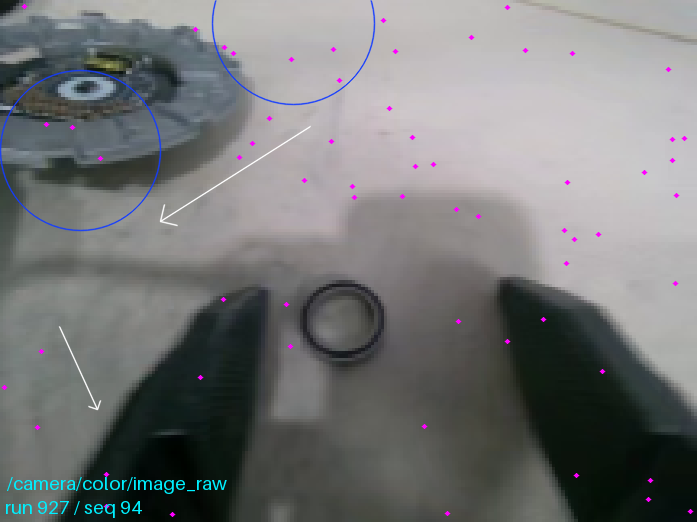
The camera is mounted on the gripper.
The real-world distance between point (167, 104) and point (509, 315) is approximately 11 centimetres.
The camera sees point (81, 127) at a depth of 11 centimetres.
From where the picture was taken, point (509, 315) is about 10 centimetres away.
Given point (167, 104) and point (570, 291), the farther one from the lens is point (167, 104).
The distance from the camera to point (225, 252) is 11 centimetres.
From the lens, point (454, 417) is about 9 centimetres away.
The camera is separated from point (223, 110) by 13 centimetres.
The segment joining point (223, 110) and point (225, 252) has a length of 4 centimetres.
